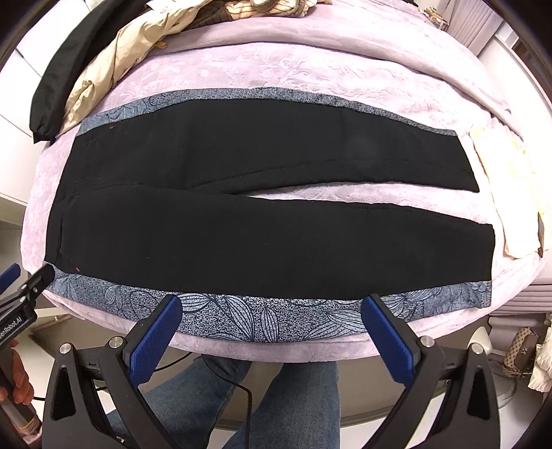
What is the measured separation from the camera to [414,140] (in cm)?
25.6

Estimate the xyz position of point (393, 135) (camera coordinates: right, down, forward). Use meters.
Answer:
(0.185, -0.149, 0.256)

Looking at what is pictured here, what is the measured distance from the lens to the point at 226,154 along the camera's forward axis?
0.248 m

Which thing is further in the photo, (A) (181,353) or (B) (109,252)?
(A) (181,353)

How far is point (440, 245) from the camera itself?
8.36 inches

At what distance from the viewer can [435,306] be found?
0.668 feet

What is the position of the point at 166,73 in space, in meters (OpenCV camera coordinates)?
(-0.200, -0.307, 0.280)

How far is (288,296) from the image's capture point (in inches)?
7.80

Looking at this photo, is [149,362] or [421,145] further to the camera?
[421,145]

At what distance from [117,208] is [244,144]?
0.608 feet

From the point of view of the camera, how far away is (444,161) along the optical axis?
9.79 inches

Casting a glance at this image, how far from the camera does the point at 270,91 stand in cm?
26.8

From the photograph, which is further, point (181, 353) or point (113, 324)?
point (181, 353)

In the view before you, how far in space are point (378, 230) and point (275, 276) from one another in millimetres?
126

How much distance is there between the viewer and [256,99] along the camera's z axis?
0.867ft

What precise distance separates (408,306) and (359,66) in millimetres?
407

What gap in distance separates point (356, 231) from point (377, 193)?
0.067 metres

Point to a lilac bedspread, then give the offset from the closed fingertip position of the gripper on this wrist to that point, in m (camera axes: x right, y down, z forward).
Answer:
(311,69), offset (0.067, -0.317, 0.147)

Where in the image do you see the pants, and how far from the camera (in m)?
[262, 214], 0.211 m
